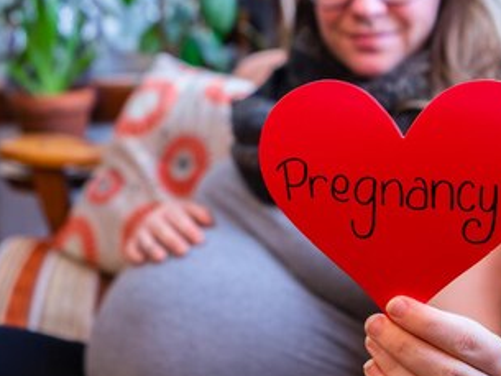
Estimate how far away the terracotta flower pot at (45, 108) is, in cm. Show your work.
Edges: (6, 97), (96, 93)
Actual size ≈ 21.4 cm
Size in the image = √((96 − 6)² + (97 − 93)²) = 90 px
Focal length ≈ 890 px
Distance = focal length × actual size ÷ size in the image = 890 × 21.4 ÷ 90 = 211.6 cm
